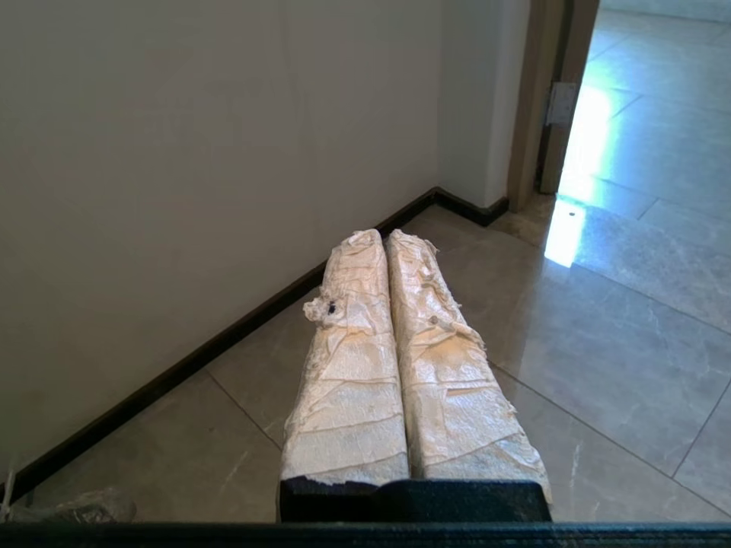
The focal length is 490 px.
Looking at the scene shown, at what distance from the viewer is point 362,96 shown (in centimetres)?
101.5

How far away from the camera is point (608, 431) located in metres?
0.855

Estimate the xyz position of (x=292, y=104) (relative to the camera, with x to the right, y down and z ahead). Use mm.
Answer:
(-136, -310, 900)

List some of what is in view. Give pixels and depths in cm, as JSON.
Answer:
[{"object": "doorway", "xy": [553, 99], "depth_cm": 118.4}, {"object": "black skirting", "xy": [234, 328], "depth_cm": 104.3}, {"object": "hallway", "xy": [614, 328], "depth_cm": 102.1}]

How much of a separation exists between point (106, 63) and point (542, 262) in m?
0.968

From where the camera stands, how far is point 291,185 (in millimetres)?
988

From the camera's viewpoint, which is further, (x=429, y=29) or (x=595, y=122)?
(x=595, y=122)

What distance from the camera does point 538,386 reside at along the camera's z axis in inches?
36.62

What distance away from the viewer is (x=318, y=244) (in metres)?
1.127

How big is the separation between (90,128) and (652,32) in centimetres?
250.3

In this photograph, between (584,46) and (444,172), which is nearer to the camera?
(584,46)

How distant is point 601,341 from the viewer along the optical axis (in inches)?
39.38

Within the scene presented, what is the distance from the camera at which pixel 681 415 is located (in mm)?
869

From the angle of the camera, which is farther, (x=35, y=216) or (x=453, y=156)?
(x=453, y=156)

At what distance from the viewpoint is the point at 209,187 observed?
33.40 inches

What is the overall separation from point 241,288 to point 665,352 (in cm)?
84.3

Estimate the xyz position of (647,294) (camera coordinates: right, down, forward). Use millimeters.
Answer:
(601, 44, 1084)

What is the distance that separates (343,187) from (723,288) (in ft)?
2.762
